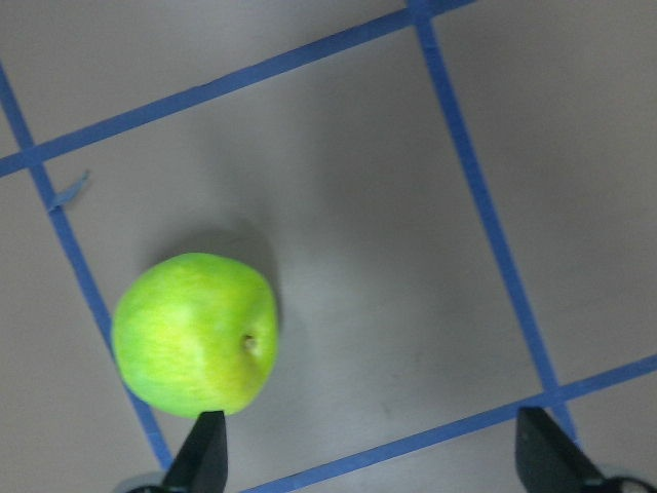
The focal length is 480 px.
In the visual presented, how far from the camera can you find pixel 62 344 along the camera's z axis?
0.28 metres

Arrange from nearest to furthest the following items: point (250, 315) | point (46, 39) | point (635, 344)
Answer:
point (250, 315), point (46, 39), point (635, 344)

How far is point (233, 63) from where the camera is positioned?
0.27 metres

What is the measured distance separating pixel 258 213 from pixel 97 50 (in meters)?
0.13

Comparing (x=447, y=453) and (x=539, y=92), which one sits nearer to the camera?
(x=539, y=92)

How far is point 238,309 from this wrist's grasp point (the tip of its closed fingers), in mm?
95

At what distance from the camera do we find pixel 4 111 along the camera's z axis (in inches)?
10.54

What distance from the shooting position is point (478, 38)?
0.866ft

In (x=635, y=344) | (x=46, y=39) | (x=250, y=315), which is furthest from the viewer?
(x=635, y=344)

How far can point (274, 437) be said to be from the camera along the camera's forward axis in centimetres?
29.1

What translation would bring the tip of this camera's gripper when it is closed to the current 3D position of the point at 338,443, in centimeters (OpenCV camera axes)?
(-0.8, 6.2, 13.2)

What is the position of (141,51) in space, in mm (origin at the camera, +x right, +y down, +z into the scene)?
(-106, -109, 264)

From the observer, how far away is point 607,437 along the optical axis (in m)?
0.29

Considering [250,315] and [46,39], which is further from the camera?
[46,39]

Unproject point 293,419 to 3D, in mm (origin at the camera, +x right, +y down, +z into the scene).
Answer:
(-23, 104, 290)

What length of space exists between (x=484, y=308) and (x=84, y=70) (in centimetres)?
26.6

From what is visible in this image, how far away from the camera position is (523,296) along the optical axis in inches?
11.05

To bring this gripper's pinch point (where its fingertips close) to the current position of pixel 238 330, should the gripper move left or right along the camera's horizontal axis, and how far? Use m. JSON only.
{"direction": "left", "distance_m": 0.057}

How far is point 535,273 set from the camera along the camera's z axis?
0.916 feet

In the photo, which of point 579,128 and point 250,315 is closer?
point 250,315

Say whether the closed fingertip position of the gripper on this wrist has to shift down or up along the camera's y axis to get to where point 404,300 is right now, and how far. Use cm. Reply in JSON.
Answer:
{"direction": "up", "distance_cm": 2.7}

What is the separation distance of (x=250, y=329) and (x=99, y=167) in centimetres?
13.2

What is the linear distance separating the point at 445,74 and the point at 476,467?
0.774ft

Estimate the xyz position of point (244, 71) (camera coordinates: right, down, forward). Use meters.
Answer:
(-0.048, -0.099, 0.265)

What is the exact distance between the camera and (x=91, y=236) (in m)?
0.28

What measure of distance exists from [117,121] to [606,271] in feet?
0.97

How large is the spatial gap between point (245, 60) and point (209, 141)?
0.161 feet
